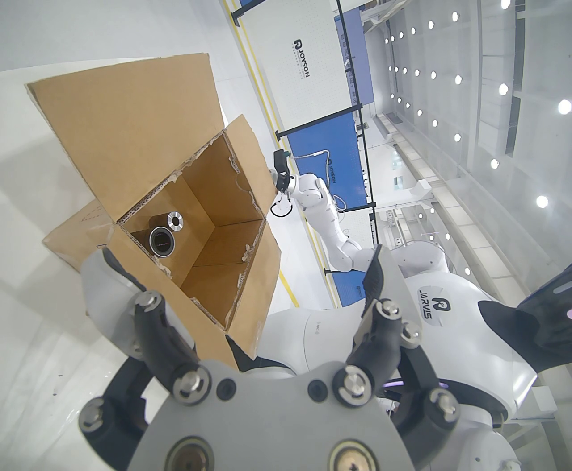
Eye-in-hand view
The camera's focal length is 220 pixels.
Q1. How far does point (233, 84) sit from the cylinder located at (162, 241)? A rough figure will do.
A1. Around 2.4 m, point to point.

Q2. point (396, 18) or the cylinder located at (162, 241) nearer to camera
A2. That would be the cylinder located at (162, 241).

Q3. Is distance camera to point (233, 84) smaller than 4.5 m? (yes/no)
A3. Yes.

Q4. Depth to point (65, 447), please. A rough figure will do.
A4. The camera is 0.2 m from point (65, 447).

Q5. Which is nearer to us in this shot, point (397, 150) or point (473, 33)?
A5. It looks like point (473, 33) is nearer.

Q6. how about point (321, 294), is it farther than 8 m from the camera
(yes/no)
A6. No.

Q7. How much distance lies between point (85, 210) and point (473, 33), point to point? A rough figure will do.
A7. Looks like 6.5 m.

